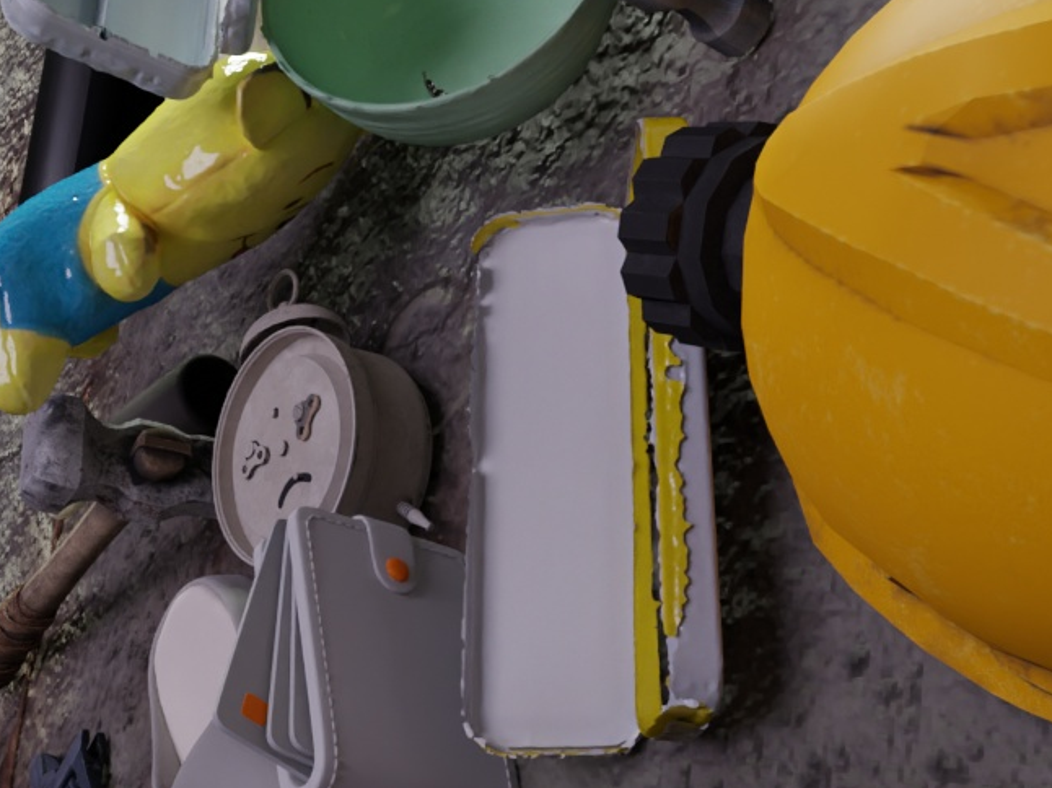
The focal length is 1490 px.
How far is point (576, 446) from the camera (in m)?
0.478
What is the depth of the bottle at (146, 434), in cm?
83.2
